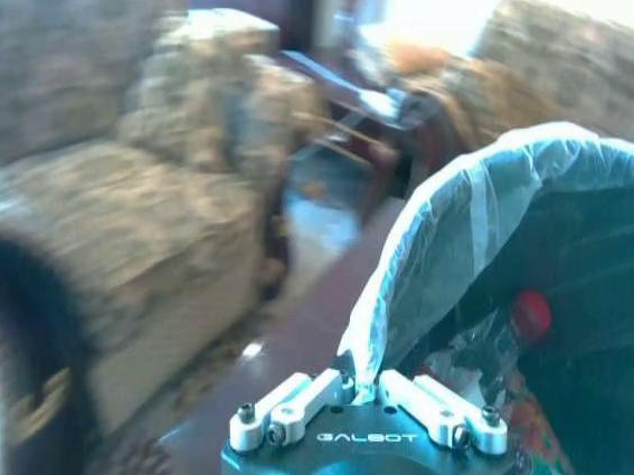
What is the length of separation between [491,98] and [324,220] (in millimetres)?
862

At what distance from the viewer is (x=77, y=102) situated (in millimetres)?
1147

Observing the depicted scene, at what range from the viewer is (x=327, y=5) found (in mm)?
2534

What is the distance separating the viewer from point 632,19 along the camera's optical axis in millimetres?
1602

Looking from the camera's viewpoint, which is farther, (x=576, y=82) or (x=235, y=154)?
(x=576, y=82)

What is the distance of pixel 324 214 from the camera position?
1839 millimetres

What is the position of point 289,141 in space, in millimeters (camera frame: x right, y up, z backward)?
(-87, 231, -1173)

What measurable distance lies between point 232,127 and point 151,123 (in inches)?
10.09

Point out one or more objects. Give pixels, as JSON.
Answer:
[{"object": "trash bin", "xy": [601, 309]}, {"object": "colourful wrapper", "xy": [547, 455]}, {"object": "red cap", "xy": [529, 313]}]

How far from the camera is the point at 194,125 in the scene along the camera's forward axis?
3.756 ft

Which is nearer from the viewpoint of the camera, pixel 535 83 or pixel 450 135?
pixel 450 135

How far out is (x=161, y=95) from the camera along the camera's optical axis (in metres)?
1.20

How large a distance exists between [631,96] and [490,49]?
599mm

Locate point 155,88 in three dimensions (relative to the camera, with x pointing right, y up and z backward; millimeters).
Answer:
(-520, 362, -1208)

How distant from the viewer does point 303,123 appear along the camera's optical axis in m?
1.18

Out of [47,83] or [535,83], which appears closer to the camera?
[47,83]

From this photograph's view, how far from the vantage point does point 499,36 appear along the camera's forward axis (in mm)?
1678

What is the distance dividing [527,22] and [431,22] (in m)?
0.62
